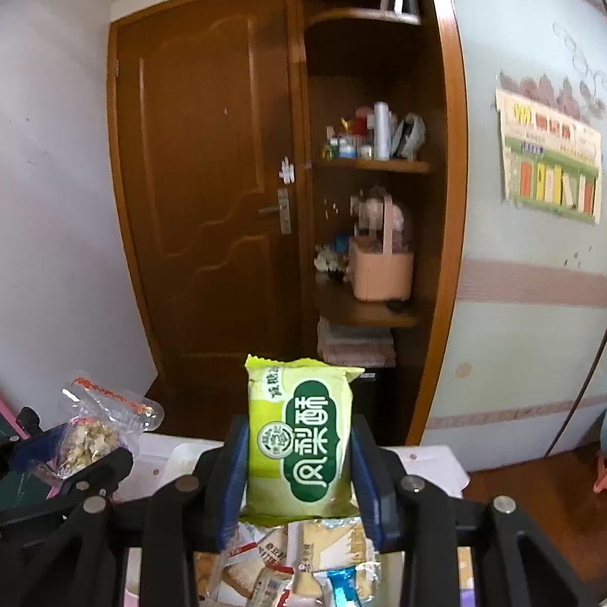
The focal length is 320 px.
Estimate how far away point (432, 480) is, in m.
0.440
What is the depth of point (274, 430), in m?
0.098
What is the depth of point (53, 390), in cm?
88.8
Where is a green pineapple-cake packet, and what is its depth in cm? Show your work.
Position in the image: (298, 401)
Edges: (249, 439), (347, 444)
Apparent size = sqrt((347 - 249)^2 + (444 - 439)^2) = 98 px
Actual size: about 3.2 cm
Depth = focal length * actual size / apparent size = 320 * 3.2 / 98 = 10.4 cm
